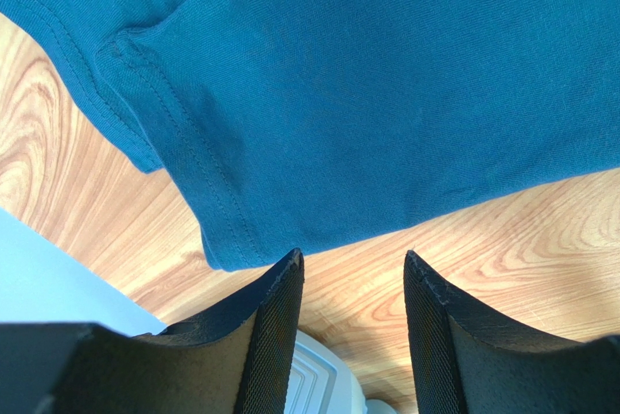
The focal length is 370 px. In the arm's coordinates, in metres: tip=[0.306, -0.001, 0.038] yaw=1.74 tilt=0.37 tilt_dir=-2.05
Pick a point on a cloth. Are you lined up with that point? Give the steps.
Cloth: at (335, 118)
Where the gripper would land: (369, 221)
Offset right in the image ≈ -0.015 m
Offset up in the image ≈ 0.046 m
Image right, in the arm's axes = (cos(yaw), sin(yaw)) = (cos(1.74), sin(1.74)) = (-0.168, 0.986)
Image up, in the arm's axes = (-sin(yaw), cos(yaw)) = (-0.986, -0.168)
Move = offset right × image right + offset up × image up = -0.015 × (-0.168, 0.986) + 0.046 × (-0.986, -0.168) = (-0.043, -0.023) m
Target = tip + move = (0.306, -0.001) + (-0.043, -0.023) = (0.263, -0.024) m
Length of the move = √((-0.043)² + (-0.023)²) = 0.049 m
Lined up (within 0.02 m)? 0.049 ≥ 0.02, so no
